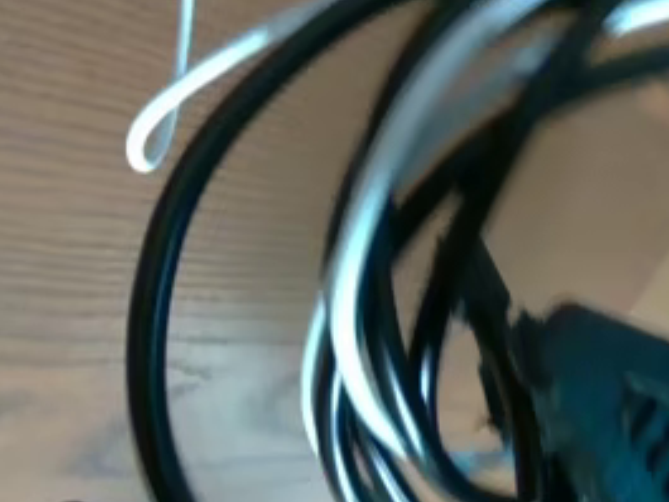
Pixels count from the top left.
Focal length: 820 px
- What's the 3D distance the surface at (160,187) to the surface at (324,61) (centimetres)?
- About 7.1 centimetres
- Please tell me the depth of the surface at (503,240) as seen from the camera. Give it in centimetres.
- About 46.8 centimetres
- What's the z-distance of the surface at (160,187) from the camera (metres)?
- About 0.258 metres
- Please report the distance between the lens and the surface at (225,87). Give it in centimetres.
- About 25.3 centimetres
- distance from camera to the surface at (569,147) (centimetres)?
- About 46.1 centimetres
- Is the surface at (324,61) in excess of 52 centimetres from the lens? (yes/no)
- No
